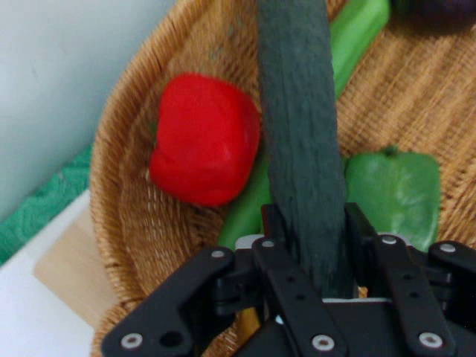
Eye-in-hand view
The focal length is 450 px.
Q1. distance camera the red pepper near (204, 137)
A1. About 263 mm.

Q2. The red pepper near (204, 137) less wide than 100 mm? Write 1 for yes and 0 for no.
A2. 1

